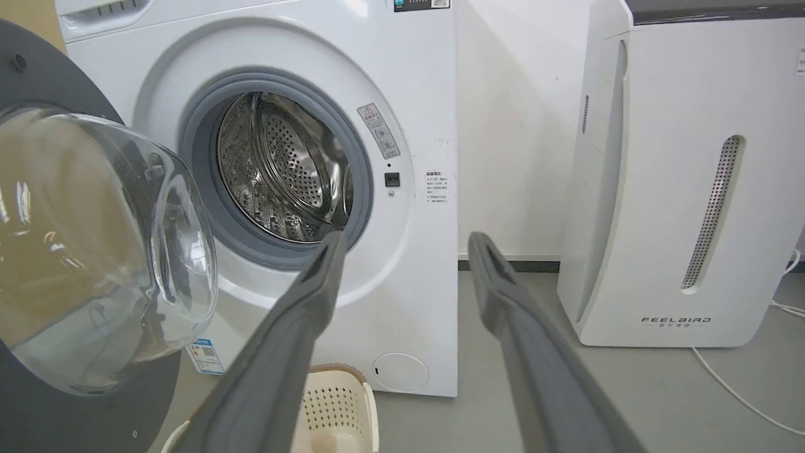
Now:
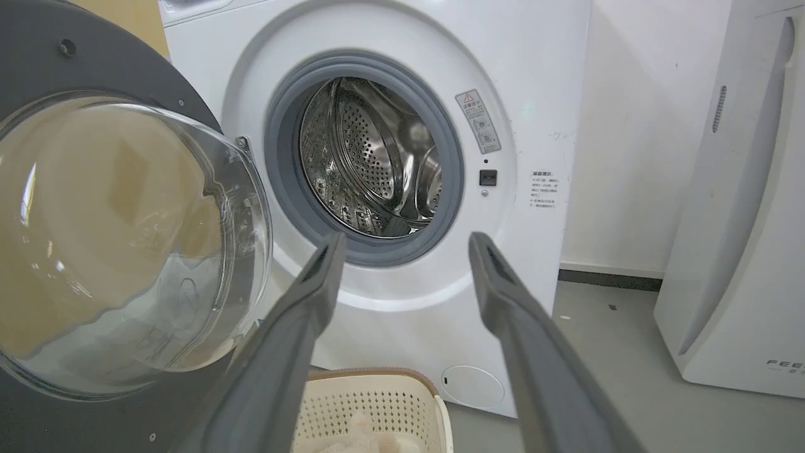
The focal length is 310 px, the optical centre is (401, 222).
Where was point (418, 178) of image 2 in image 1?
[345, 186]
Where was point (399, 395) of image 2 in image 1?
[332, 390]
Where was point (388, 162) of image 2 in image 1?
[315, 171]
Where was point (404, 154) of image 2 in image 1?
[330, 163]
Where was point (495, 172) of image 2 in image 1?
[398, 174]
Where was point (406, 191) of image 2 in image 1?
[335, 199]
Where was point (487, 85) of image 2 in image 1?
[382, 100]
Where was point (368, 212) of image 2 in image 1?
[298, 221]
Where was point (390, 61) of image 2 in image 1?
[296, 79]
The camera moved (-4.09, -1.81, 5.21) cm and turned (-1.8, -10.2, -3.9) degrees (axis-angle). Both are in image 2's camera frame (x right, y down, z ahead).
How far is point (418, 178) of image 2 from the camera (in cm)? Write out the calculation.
In image 1: (345, 186)
Lens distortion: small
Without the rotation = (345, 186) rotated by (1.8, 10.2, 3.9) degrees = (403, 175)
Disparity in x = 403 - 418 = -15 px
Pixels from centre = 403 - 401 = 2 px
Depth = (focal length × move right - pixels from centre × move ahead) / disparity = (310 × (-4.09) - 2 × 5.21) / (-15) = (-1267.9 - 10.42) / (-15) = -1278.32 / (-15) = 85.2 cm
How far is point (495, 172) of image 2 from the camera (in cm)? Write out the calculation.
In image 1: (398, 174)
Lens distortion: small
Without the rotation = (398, 174) rotated by (1.8, 10.2, 3.9) degrees = (457, 165)
Disparity in x = 457 - 495 = -38 px
Pixels from centre = 457 - 401 = 56 px
Depth = (focal length × move right - pixels from centre × move ahead) / disparity = (310 × (-4.09) - 56 × 5.21) / (-38) = (-1267.9 - 291.76) / (-38) = -1559.66 / (-38) = 41.0 cm
